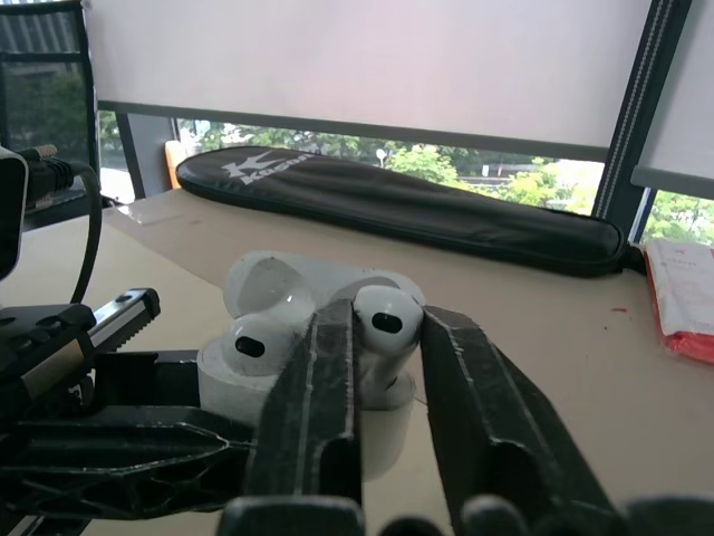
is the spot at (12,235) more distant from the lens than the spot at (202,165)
no

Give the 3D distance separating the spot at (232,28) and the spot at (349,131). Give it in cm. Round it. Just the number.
37

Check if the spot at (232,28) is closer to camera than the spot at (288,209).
no

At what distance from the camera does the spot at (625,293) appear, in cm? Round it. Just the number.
45

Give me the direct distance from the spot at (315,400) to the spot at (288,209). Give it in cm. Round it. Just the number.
53

